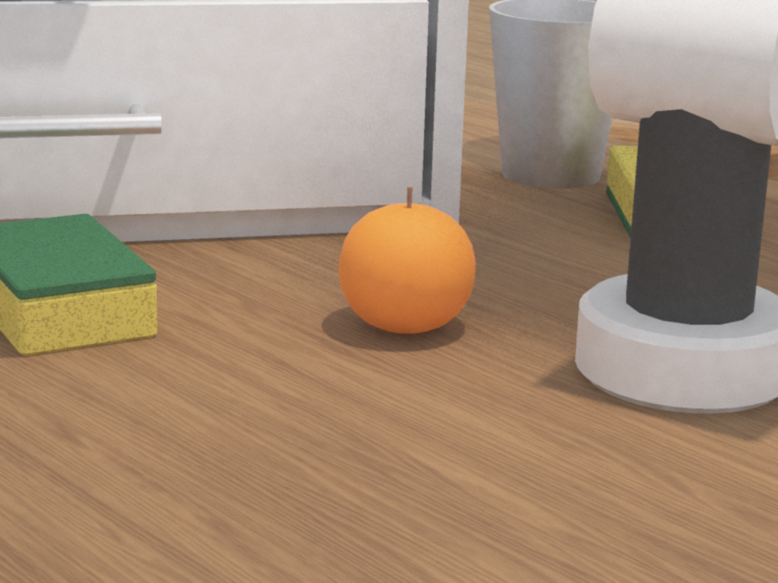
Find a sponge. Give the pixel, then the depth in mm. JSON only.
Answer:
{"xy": [71, 286], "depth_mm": 776}

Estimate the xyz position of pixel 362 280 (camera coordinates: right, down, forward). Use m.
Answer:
(-0.012, -0.005, 0.793)

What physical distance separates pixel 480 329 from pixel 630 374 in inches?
4.34

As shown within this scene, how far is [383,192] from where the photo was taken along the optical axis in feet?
3.144

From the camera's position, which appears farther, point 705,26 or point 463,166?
point 463,166

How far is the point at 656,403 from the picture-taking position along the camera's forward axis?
0.736 metres

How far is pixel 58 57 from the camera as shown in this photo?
0.892 m

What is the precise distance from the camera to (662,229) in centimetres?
73.5

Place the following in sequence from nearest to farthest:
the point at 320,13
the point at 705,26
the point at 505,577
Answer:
the point at 505,577
the point at 705,26
the point at 320,13

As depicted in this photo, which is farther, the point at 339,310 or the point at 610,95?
the point at 339,310

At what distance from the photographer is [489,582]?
59.0 cm

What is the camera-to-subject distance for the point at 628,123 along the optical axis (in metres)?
2.715

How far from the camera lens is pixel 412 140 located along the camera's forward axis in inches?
37.48

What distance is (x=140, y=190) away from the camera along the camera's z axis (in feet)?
3.037

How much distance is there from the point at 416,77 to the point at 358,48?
0.124ft

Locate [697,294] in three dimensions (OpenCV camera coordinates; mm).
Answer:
(135, 1, 737)

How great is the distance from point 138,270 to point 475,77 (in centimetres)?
450.5

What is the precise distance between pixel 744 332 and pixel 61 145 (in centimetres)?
38.6
